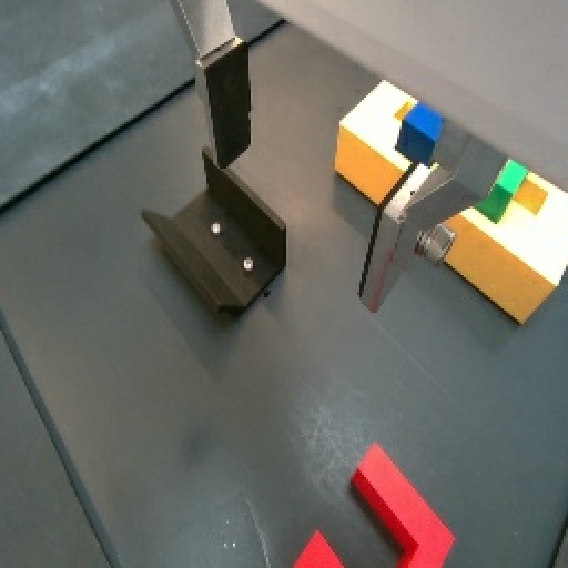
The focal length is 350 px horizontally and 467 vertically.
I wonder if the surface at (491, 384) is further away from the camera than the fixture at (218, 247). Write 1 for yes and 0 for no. 0
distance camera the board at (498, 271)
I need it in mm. 319
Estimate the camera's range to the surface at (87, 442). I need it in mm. 285
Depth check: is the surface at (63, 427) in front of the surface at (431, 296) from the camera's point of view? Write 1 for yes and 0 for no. 1
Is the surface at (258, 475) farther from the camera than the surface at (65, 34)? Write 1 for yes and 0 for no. 0
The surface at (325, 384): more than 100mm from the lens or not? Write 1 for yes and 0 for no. 1
